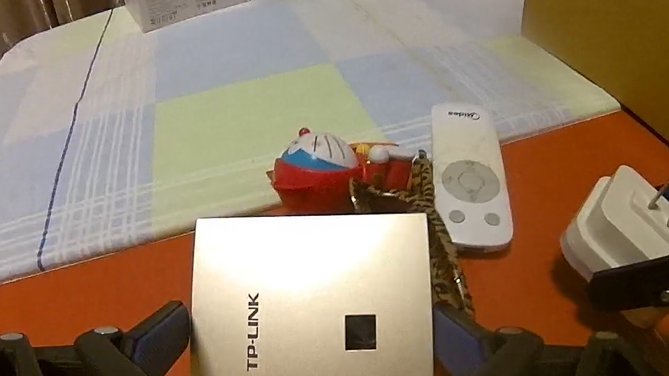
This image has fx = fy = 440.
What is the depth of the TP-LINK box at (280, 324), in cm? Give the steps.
True size: about 7.9 cm
Endpoints: (192, 324), (432, 324)
Apparent size = 432 - 192 = 240 px
Depth = focal length * true size / apparent size = 440 * 7.9 / 240 = 14.5 cm
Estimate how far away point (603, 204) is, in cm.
15.1
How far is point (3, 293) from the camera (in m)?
0.202
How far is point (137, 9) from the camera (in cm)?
41.8
